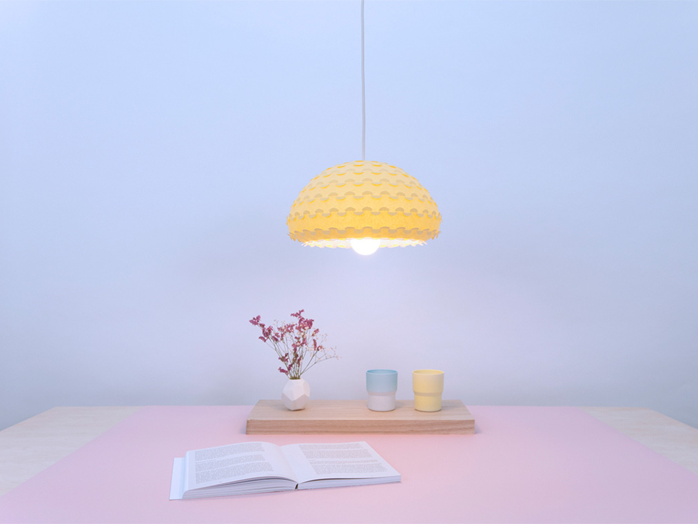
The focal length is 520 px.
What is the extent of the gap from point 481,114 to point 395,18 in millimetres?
562

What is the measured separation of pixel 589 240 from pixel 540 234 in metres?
0.21

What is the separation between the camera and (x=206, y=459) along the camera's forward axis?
1363mm

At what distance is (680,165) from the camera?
221 cm

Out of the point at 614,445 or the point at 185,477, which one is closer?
the point at 185,477

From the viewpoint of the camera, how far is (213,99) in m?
2.27

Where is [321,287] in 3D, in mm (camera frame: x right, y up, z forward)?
(-116, -110, 2241)

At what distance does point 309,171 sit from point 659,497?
168cm

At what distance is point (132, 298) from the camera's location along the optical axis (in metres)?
2.25

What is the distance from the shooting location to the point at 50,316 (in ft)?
7.39

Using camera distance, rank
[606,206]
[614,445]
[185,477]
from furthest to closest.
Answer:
[606,206] → [614,445] → [185,477]

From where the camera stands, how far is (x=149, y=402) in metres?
2.25

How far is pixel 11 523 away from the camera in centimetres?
104

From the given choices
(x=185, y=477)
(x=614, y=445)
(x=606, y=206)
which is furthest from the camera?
(x=606, y=206)

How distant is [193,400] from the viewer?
2.25 metres

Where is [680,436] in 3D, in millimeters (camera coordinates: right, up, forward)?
(1074, -564, 1664)

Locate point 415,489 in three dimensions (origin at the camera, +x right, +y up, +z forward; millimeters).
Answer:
(154, -522, 1202)

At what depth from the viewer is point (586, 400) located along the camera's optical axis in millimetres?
2220

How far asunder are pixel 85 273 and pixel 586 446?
6.60ft

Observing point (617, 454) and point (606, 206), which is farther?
point (606, 206)

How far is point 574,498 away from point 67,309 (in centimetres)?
204

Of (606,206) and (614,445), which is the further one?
(606,206)

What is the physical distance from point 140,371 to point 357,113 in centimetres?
144
